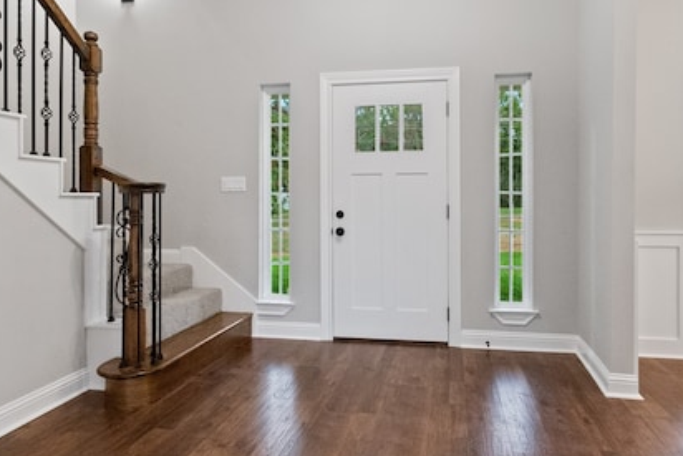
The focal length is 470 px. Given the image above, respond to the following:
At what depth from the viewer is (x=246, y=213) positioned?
12.9 feet

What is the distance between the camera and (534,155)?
340 centimetres

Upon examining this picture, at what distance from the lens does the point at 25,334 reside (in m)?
2.56

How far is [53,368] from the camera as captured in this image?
108 inches

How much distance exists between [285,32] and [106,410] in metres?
2.89

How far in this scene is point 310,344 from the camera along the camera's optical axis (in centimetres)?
377

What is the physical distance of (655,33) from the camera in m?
3.13

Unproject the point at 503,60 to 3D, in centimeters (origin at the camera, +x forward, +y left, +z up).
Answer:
(339, -123, 127)

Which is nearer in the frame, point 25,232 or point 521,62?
point 25,232

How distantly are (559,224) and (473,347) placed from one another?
1.13m

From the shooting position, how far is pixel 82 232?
2864mm

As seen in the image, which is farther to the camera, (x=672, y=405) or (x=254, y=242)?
(x=254, y=242)

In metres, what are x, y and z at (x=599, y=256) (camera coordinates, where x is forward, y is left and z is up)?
(2.88, -1.64, -0.17)

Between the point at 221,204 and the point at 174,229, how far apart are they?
0.47 meters

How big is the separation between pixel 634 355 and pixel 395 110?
229 centimetres

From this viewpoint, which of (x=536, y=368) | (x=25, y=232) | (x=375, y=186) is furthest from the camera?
(x=375, y=186)

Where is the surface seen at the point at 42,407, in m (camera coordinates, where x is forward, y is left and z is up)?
(2.66, 1.56, -0.93)

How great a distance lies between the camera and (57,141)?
13.1ft

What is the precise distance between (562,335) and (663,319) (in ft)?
2.30

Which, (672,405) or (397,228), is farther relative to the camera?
(397,228)

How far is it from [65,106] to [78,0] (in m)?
0.96

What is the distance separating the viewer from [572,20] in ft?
10.7

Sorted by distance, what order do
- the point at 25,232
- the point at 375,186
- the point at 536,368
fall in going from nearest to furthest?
the point at 25,232
the point at 536,368
the point at 375,186
